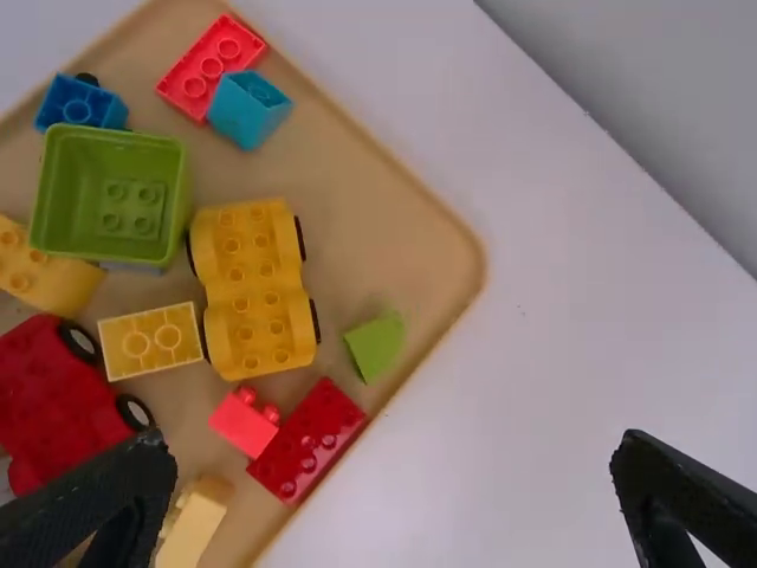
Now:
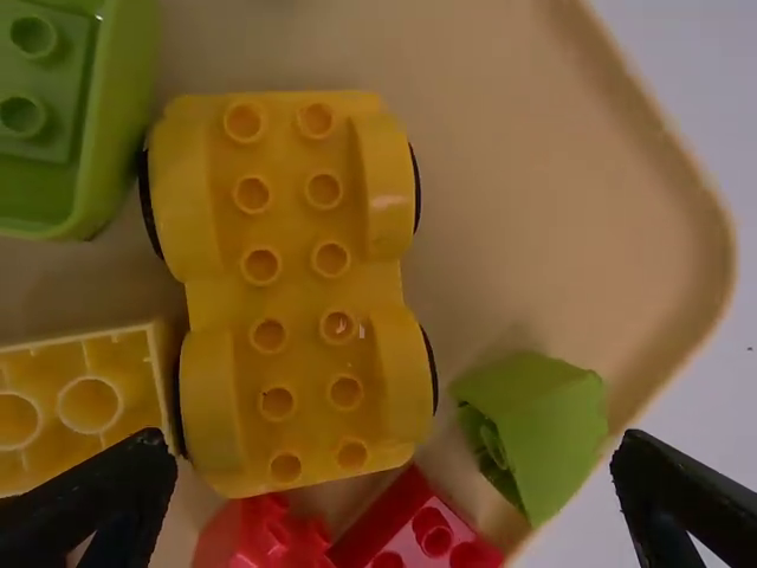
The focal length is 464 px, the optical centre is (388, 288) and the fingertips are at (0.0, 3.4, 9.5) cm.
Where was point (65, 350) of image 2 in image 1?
[157, 314]
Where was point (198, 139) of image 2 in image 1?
[208, 226]
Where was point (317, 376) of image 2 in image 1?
[263, 321]
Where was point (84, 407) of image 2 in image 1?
[165, 338]
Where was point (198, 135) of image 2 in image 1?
[208, 224]
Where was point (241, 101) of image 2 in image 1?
[224, 209]
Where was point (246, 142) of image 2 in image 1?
[227, 225]
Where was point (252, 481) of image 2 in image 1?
[237, 371]
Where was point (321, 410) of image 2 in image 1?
[265, 337]
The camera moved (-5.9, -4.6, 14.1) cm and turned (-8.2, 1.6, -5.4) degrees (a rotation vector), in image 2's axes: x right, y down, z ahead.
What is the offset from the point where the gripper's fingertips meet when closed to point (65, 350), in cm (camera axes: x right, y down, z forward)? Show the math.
Match in image 1: (157, 314)
Lens distortion: small
Corrected for the turn = (157, 314) rotated by (8.2, -1.6, 5.4) degrees = (141, 224)
Parallax in y = 224 - 350 = -126 px
Pixels from centre = 224 - 288 = -64 px
Depth = (focal length × move down - pixels from centre × move ahead) / parallax = (464 × (-4.6) - (-64) × 14.1) / (-126) = (-2134.4 - (-902.4)) / (-126) = -1232 / (-126) = 9.8 cm
Right of the camera = (x - centre x) × depth / focal length = (65 - 388) × 9.8 / 464 = -6.8 cm
Down from the camera = (y - centre y) × depth / focal length = (350 - 288) × 9.8 / 464 = 1.3 cm
From the fingertips = (right, down, depth) - fingertips = (-6.8, 1.3, 9.8) - (0.0, 3.4, 9.5) = (-6.8, -2.1, 0.3) cm
Would the fingertips close on that exact spot? no
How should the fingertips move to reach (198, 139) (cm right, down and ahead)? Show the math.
Match in image 1: (208, 226)
Lens distortion: small
Corrected for the turn = (208, 226) rotated by (8.2, -1.6, 5.4) degrees = (197, 137)
Parallax in y = 137 - 139 = -2 px, too small to triangulate
Depth ≈ 10.0 cm
Right of the camera = (x - centre x) × depth / focal length = (198 - 388) × 10.0 / 464 = -4.1 cm
Down from the camera = (y - centre y) × depth / focal length = (139 - 288) × 10.0 / 464 = -3.2 cm
From the fingertips = (right, down, depth) - fingertips = (-4.1, -3.2, 10.0) - (0.0, 3.4, 9.5) = (-4.1, -6.6, 0.5) cm
Would the fingertips close on that exact spot? no
